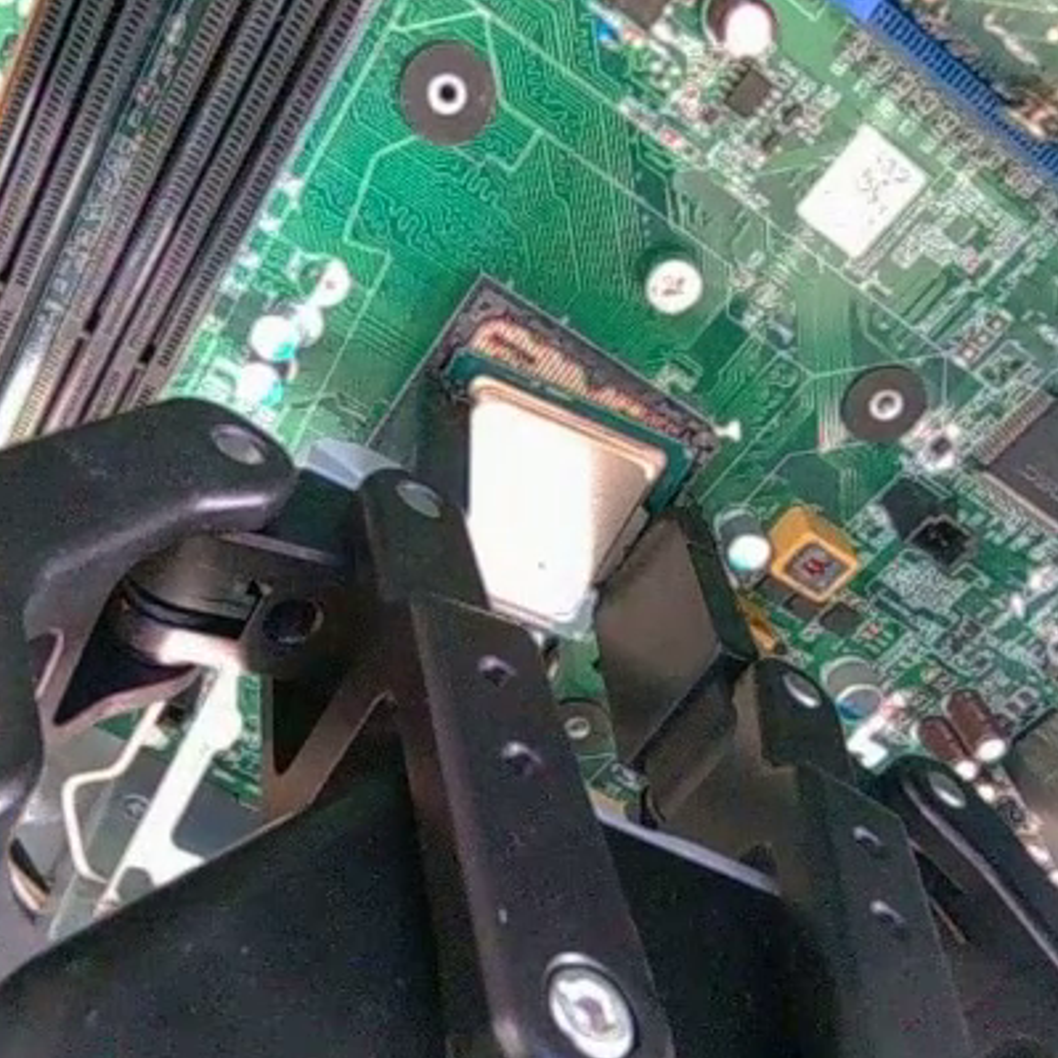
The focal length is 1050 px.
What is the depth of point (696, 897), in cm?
8.6
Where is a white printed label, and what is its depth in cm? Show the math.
Location: (873, 184)
Endpoints: (831, 168), (895, 220)
Span in the image = sqrt((895 - 831)^2 + (220 - 168)^2) = 82 px
Real span: about 1.1 cm
Distance = focal length * real span / span in the image = 1050 * 1.1 / 82 = 14.1 cm
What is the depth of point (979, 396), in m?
0.149
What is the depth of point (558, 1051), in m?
0.060
